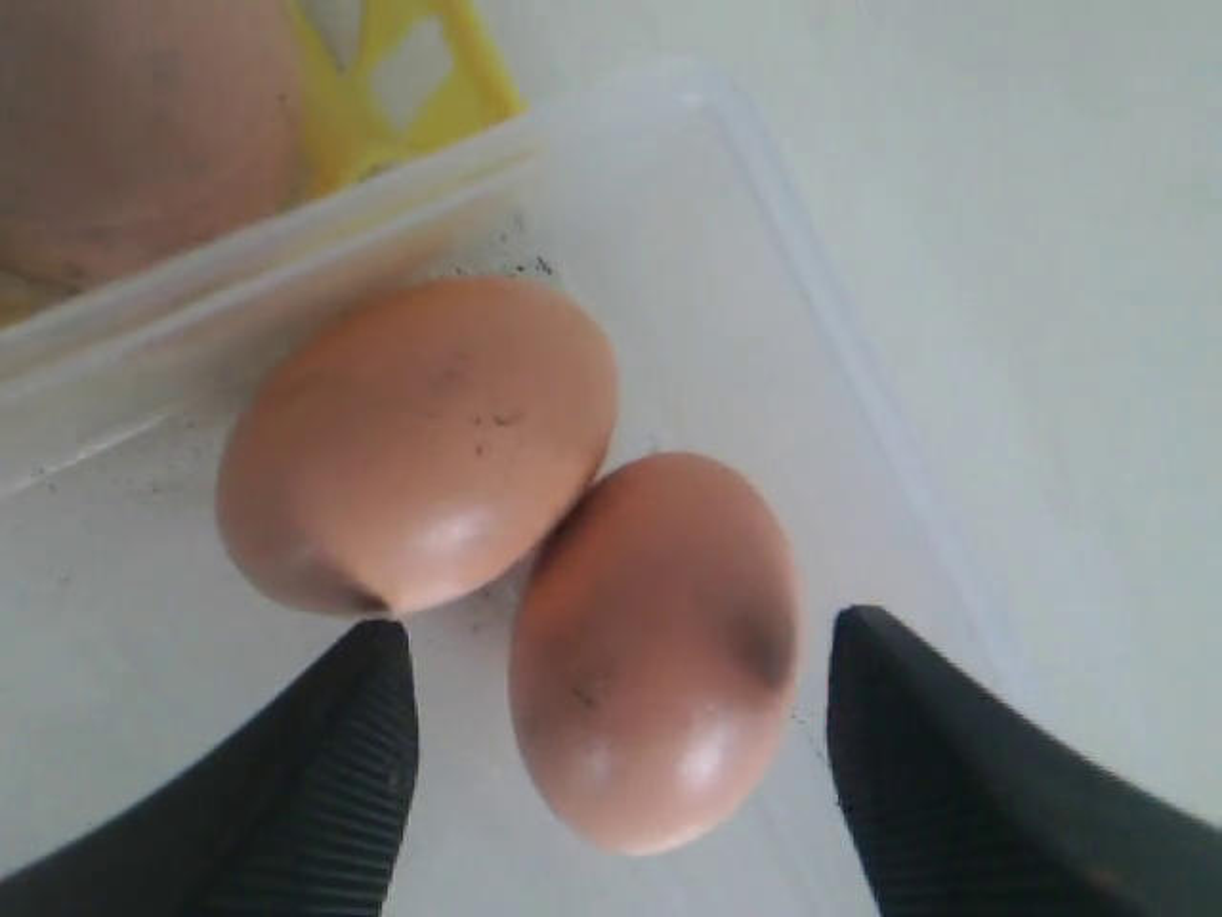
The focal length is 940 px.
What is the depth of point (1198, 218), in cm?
24.4
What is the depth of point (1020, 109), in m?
0.221
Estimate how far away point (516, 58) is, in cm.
17.1
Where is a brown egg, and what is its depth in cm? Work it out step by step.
Pixel: (655, 629)
Edges: (654, 457), (654, 851)
Apparent size = 851 - 457 = 394 px
True size ≈ 5.3 cm
Distance from the camera = focal length * true size / apparent size = 940 * 5.3 / 394 = 12.6 cm
